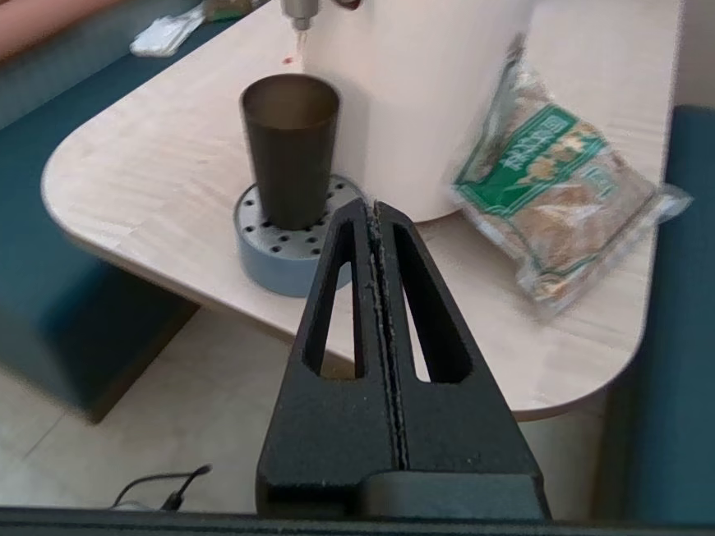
the cup at 290,102 size along longest axis:
12.8 centimeters
width (the cup at 290,102):
6.4 centimeters
the cup at 290,102 → the round grey drip tray at 279,254 length:
12.3 centimeters
range to the round grey drip tray:
44.2 centimeters
